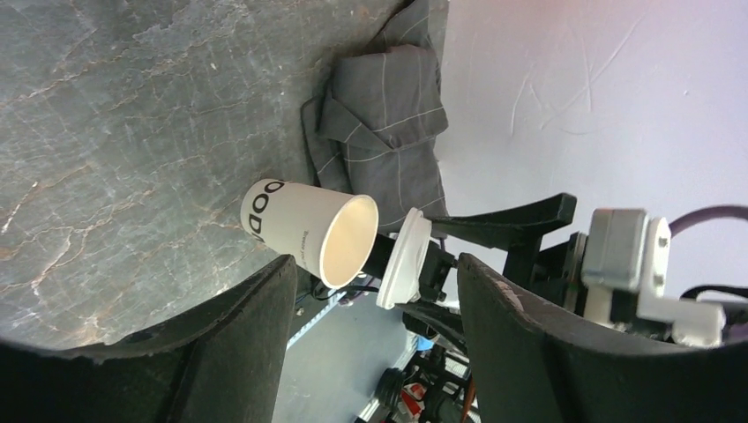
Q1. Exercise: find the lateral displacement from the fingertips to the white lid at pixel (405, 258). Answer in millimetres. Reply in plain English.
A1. The horizontal offset in the image from the tool tip to the white lid at pixel (405, 258) is 21mm right.

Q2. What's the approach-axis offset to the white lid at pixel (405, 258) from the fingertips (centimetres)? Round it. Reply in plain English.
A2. Only counting the approach direction, the white lid at pixel (405, 258) is forward of the fingertip plane by 7cm.

